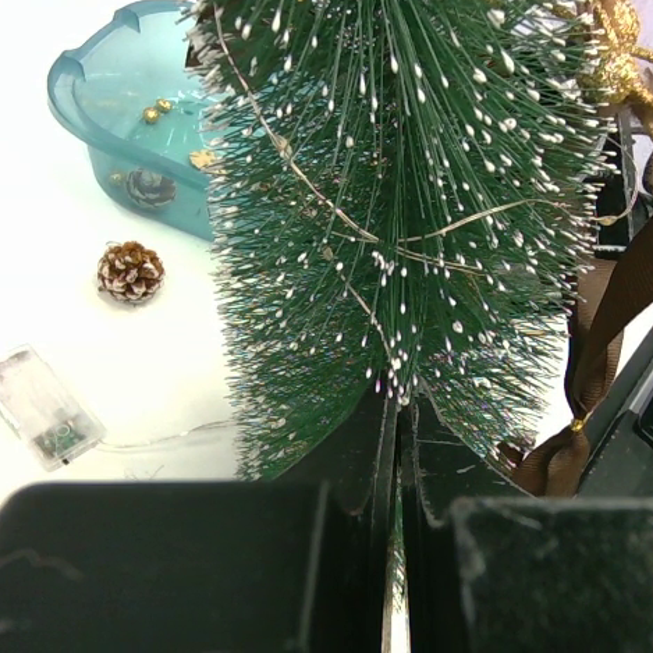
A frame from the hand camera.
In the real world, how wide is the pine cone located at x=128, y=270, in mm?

41mm

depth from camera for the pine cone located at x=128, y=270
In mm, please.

376mm

